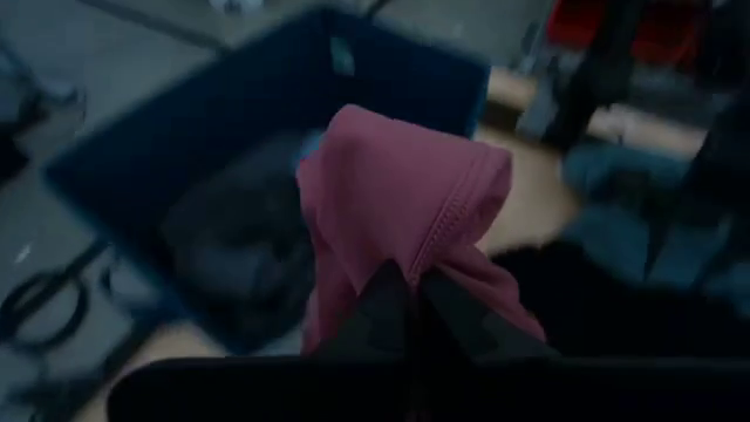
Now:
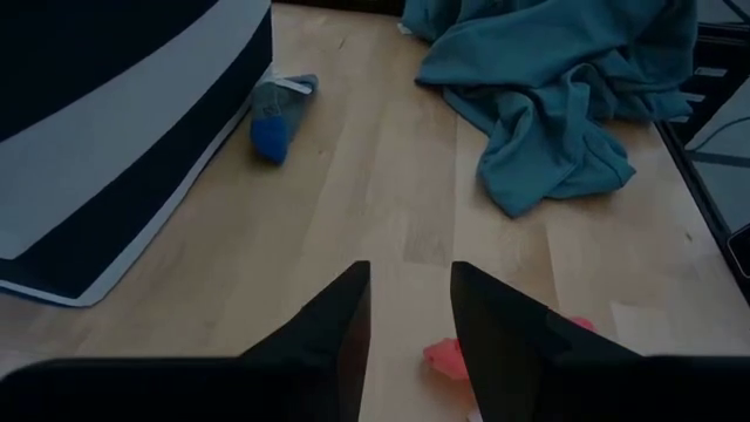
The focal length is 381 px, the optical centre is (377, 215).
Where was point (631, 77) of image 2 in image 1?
out of view
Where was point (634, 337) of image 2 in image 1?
out of view
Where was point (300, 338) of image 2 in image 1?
on the gripper
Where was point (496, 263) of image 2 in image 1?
out of view
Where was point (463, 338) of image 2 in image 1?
on the gripper
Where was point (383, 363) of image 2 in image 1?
out of view
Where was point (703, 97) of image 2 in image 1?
out of view
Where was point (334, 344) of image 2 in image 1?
on the gripper
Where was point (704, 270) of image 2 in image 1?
out of view
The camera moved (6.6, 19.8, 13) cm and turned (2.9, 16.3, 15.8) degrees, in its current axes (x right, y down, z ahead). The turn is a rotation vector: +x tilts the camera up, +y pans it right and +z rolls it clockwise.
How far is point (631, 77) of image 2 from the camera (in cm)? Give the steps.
Match in image 1: out of view, so can't triangulate
Depth ~ 41.5 cm
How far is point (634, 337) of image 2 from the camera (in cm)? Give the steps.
Match in image 1: out of view, so can't triangulate
Depth ~ 29.2 cm
